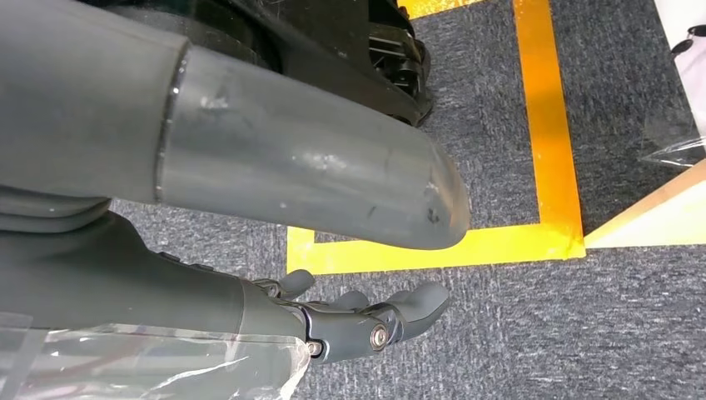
camera range to the spot at (x=229, y=47): 17.9 centimeters
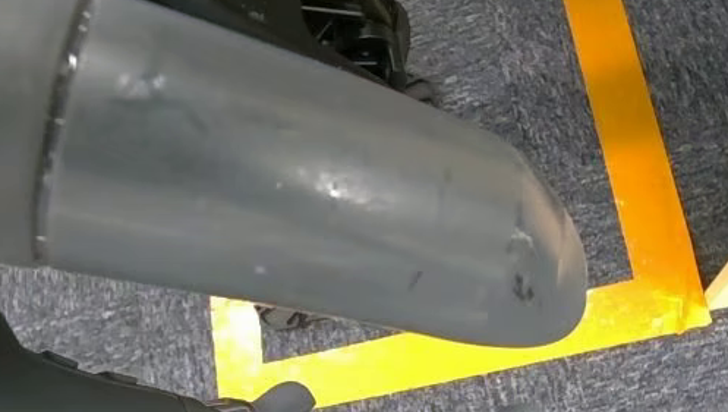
camera range to the spot at (x=182, y=381): 81.6 centimeters
